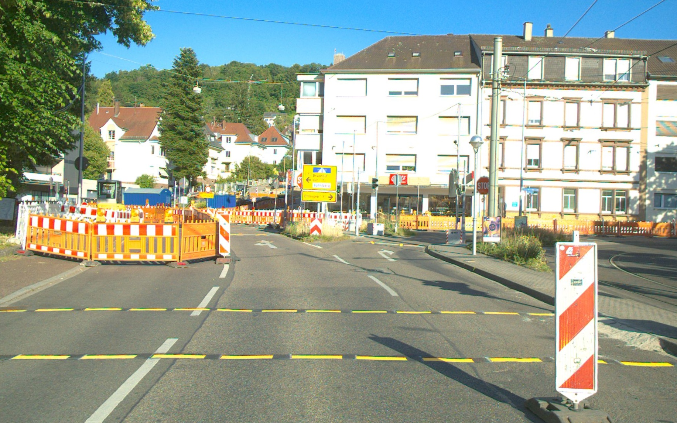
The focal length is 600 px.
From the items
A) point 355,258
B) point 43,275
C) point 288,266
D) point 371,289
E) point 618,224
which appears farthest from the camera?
point 618,224

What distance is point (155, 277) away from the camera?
1275 cm

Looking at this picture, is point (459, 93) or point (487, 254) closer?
point (487, 254)

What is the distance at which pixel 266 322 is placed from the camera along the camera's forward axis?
25.9 ft

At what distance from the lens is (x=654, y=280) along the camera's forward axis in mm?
15263

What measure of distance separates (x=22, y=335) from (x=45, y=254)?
10.4 m

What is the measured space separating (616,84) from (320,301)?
44.9 metres

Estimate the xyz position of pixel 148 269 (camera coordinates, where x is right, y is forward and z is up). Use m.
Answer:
(-4.59, 14.46, -1.33)

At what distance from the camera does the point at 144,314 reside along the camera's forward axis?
8.49 metres

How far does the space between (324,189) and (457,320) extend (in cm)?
2106

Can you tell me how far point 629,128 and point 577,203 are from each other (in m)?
7.07

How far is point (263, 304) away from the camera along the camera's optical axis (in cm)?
942

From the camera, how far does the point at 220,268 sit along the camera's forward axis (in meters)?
14.8

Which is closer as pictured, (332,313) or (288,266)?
(332,313)

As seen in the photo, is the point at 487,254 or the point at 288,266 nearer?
the point at 288,266

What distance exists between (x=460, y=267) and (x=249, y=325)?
9.39 meters

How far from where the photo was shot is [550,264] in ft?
60.6

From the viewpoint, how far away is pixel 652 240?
3671 cm

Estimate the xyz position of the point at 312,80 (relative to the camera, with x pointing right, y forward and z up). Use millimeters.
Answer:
(-2219, 50707, 10643)

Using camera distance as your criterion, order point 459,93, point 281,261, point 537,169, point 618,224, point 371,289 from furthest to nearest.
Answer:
point 459,93 → point 537,169 → point 618,224 → point 281,261 → point 371,289

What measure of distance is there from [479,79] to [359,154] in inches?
440

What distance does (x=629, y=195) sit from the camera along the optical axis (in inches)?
1869

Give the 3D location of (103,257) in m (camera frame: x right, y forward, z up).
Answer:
(-5.92, 15.03, -1.10)
